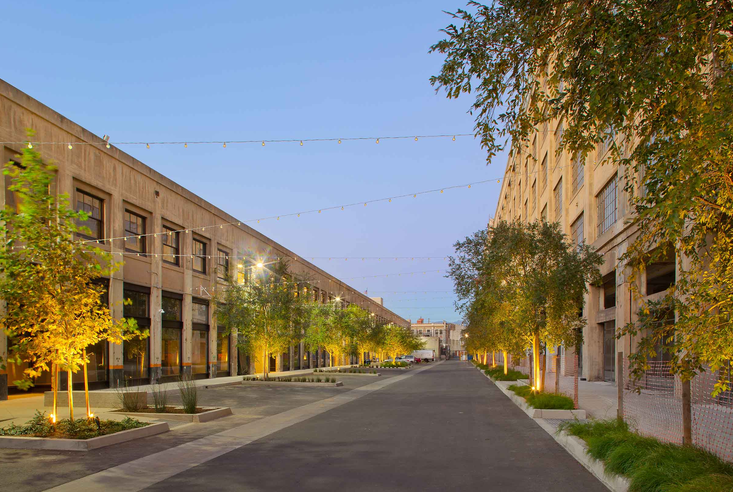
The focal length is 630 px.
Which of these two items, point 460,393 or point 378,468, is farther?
point 460,393

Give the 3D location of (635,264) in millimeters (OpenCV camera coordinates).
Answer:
(3103, 211, 7219)

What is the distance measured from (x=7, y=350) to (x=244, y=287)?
17615 millimetres

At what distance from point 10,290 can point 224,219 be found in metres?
31.0

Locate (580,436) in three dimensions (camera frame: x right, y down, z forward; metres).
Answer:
(3.98, 3.55, 11.69)

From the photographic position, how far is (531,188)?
55.5 meters

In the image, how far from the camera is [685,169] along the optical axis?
557cm

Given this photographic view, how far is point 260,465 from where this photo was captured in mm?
10113

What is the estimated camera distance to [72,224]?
1285cm

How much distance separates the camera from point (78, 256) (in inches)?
797

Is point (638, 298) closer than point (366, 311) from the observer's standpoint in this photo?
Yes

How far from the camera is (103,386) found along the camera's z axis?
27.6 metres

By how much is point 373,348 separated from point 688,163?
64704 millimetres

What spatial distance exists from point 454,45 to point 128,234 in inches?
1048

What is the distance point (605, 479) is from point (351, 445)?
16.7 feet

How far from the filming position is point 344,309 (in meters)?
66.6

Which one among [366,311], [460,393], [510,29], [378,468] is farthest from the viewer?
[366,311]

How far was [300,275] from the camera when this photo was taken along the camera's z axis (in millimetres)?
61591

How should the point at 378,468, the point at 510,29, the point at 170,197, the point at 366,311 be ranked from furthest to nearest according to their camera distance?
1. the point at 366,311
2. the point at 170,197
3. the point at 378,468
4. the point at 510,29

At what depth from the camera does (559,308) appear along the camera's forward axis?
2048 cm

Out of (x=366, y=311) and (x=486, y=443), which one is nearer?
(x=486, y=443)

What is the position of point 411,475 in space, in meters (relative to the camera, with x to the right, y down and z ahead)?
(0.68, 3.41, 9.35)

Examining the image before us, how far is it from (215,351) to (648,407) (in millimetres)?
29143
